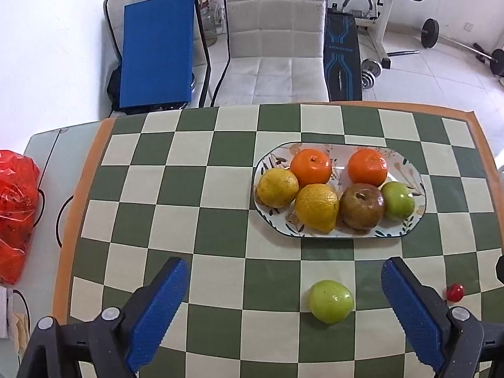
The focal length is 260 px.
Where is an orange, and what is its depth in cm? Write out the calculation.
Position in the image: (367, 166)
Endpoints: (347, 163), (387, 169)
Size in the image = sqrt((387 - 347)**2 + (169 - 163)**2) = 40 px
Real size ~ 6.2 cm
Distance from the camera = focal length * real size / size in the image = 260 * 6.2 / 40 = 40.3 cm
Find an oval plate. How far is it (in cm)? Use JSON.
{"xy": [282, 220], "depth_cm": 37.6}
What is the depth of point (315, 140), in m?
0.459
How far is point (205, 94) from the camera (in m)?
0.952
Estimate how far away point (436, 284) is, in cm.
34.4
